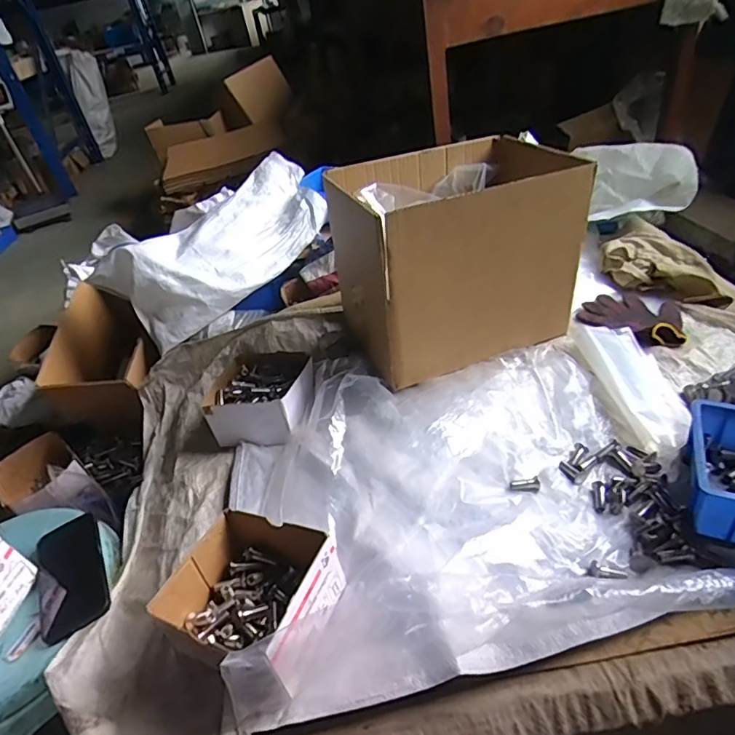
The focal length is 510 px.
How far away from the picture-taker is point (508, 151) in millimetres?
833

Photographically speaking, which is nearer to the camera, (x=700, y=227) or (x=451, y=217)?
(x=451, y=217)

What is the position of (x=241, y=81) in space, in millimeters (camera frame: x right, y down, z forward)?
(-595, -1354, 2405)

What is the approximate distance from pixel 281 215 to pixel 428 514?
0.759m

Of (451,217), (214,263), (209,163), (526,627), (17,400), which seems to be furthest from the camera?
(209,163)

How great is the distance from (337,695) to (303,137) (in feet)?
7.219

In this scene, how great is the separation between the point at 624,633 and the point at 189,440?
25.32 inches

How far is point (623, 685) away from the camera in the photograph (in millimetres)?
476

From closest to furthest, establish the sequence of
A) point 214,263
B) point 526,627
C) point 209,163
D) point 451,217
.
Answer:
point 526,627
point 451,217
point 214,263
point 209,163

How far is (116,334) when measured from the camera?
47.70 inches

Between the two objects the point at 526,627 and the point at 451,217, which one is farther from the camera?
the point at 451,217

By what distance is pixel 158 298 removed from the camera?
3.174ft

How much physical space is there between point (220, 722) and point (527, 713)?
0.933ft

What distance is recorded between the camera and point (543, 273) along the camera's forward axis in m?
0.766

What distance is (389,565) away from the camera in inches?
21.56

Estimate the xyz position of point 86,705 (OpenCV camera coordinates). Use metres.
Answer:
(-0.283, 0.341, 0.512)

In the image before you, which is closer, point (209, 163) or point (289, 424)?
point (289, 424)

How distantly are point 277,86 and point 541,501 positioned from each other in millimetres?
2413

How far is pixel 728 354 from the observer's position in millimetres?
767

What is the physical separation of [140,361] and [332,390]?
1.507 ft

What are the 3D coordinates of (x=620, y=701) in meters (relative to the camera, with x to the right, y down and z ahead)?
(0.237, 0.312, 0.475)

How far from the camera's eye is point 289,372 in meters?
0.812

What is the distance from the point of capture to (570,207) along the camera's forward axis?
68.6cm
